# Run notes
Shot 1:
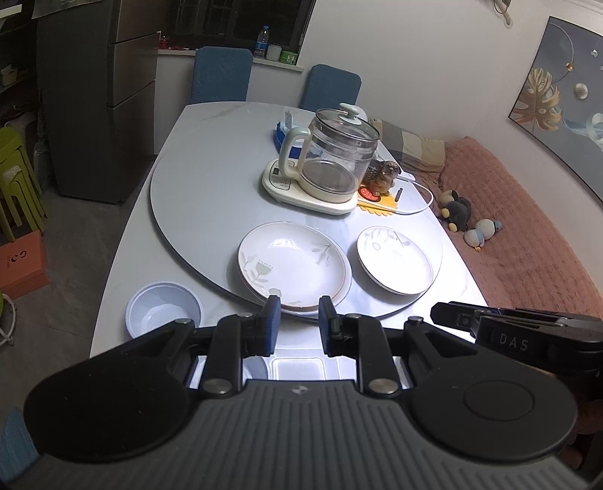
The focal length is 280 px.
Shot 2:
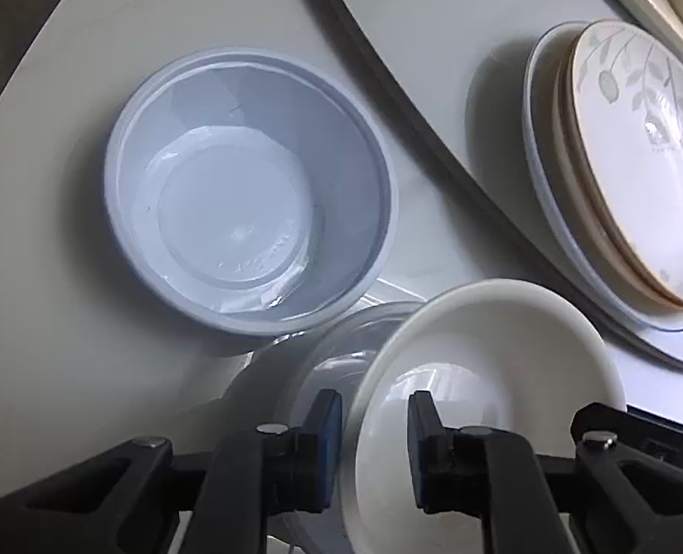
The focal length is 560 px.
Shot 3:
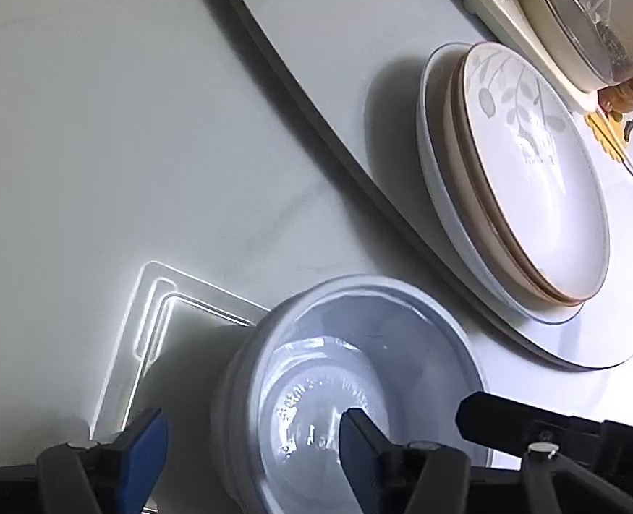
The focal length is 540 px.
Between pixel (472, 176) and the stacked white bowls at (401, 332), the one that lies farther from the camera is pixel (472, 176).
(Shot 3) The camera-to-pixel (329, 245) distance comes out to 30 centimeters.
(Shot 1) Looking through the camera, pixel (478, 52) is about 149 centimeters away.
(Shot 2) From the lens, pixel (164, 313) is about 23 centimeters away.
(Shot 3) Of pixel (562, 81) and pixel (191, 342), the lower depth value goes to pixel (191, 342).
